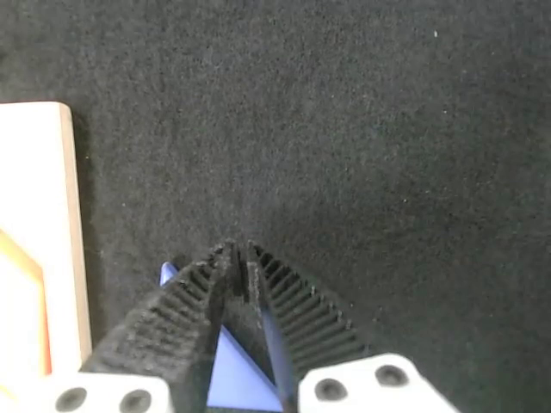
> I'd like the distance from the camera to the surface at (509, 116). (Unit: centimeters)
approximately 14.5 cm
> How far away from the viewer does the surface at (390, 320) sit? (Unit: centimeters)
approximately 14.7 cm
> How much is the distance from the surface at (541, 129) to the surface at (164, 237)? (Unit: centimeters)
approximately 14.6 cm
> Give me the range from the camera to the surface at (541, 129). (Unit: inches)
approximately 5.7 in
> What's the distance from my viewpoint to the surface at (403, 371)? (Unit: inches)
approximately 3.1 in
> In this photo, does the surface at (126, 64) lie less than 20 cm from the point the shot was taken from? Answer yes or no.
yes
